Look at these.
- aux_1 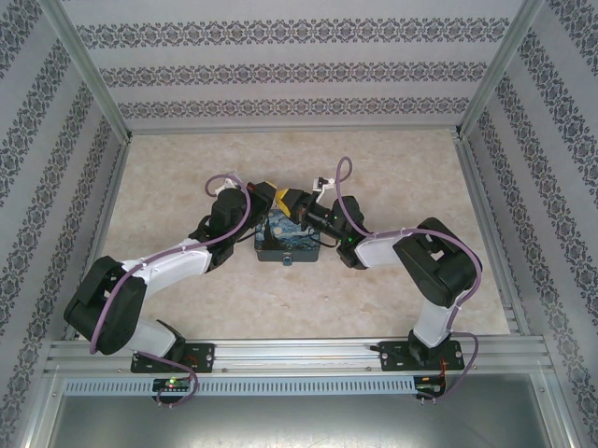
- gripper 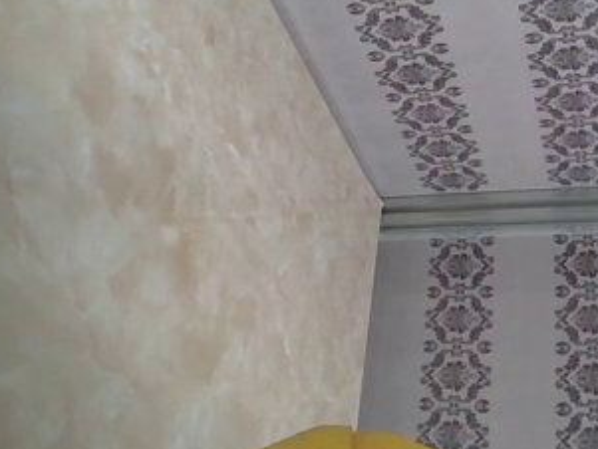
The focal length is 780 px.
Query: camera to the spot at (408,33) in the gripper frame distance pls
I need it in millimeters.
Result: 631
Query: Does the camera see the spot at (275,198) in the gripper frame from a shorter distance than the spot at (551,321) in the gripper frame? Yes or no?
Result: Yes
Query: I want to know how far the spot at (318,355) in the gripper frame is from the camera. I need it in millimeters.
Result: 628
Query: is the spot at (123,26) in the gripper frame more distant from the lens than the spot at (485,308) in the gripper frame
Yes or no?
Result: No
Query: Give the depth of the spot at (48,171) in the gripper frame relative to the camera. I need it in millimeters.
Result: 337
